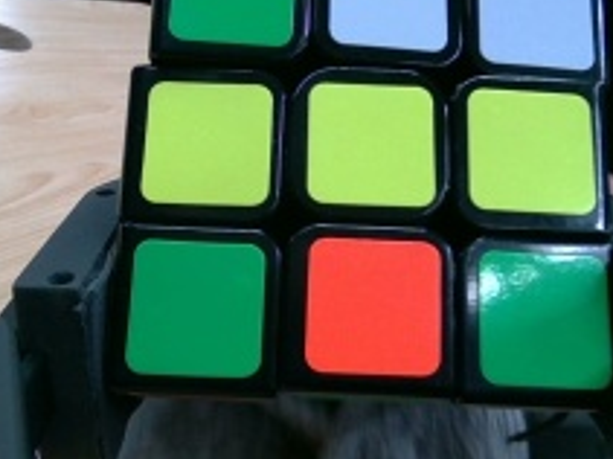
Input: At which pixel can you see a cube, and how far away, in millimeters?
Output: (x=373, y=161), 84 mm
